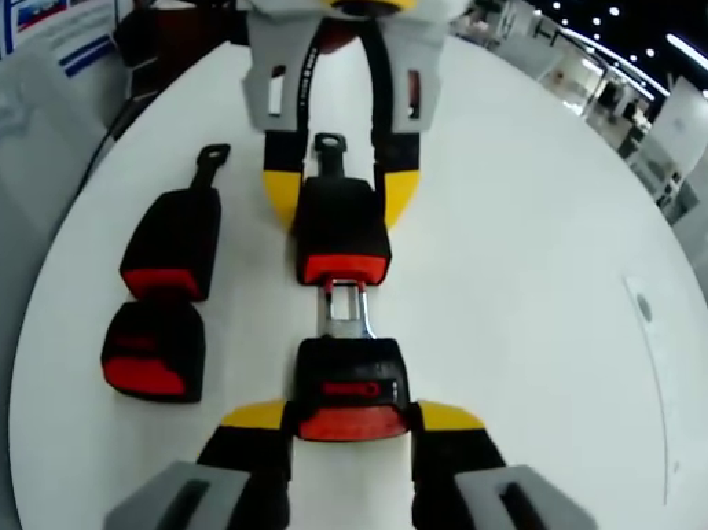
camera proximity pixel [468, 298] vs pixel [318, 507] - pixel [318, 507]
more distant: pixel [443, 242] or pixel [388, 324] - pixel [443, 242]
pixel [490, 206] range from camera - 24 cm
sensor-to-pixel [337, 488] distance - 11 cm
